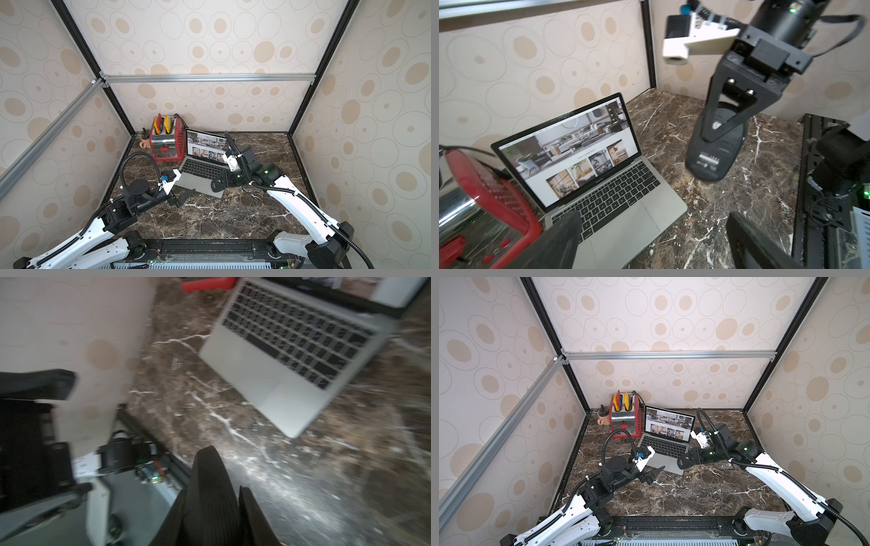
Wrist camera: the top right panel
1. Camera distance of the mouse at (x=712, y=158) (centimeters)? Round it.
~18 centimeters
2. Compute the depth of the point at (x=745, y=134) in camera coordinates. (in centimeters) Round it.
~17 centimeters
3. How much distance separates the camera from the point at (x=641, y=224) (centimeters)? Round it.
~35 centimeters
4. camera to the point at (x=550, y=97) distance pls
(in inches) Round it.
~22 inches
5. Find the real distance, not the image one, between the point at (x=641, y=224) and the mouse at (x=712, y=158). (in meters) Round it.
~0.26 meters
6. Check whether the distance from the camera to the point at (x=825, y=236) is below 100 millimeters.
no
